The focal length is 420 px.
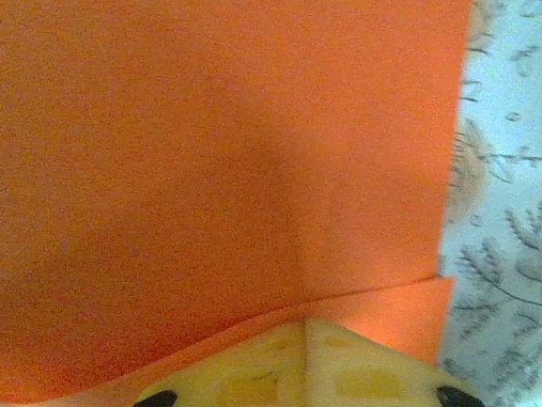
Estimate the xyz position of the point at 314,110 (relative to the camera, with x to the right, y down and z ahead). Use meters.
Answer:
(0.008, -0.018, 0.078)

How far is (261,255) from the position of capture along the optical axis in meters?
0.084

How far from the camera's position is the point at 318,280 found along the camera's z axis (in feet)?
0.300

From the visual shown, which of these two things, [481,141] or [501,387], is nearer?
[481,141]

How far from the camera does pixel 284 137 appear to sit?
0.078m

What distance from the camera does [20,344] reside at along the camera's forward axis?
71mm

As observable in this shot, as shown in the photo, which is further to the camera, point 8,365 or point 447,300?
point 447,300

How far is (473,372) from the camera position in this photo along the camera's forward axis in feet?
0.445

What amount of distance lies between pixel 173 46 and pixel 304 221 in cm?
4.1

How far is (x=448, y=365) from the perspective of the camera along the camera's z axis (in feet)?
0.420

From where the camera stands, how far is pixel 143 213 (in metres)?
0.072

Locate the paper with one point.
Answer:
[200,125]

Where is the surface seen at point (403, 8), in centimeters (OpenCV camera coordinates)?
(2.7, -3.9, 8.1)

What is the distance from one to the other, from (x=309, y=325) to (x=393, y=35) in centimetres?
6.2

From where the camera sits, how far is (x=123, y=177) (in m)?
0.069

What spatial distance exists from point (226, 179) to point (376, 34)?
0.135 feet

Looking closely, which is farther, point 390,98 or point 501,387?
point 501,387
